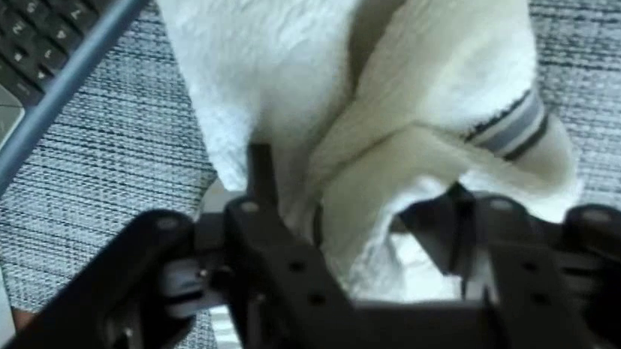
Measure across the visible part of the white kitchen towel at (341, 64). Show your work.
True span: about 9.4 cm
Edge pixels: (195, 115), (528, 0)
Apparent span = sqrt((528 - 195)^2 + (115 - 0)^2) = 352 px
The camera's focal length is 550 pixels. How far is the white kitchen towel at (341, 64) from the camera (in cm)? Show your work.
Distance from the camera = focal length * true span / apparent span = 550 * 9.4 / 352 = 14.7 cm
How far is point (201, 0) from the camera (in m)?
0.148
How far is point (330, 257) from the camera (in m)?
0.139
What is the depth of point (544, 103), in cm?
17.7
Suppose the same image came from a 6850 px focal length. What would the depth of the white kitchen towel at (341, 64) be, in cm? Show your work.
Distance from the camera = focal length * true span / apparent span = 6850 * 9.4 / 352 = 182.9 cm
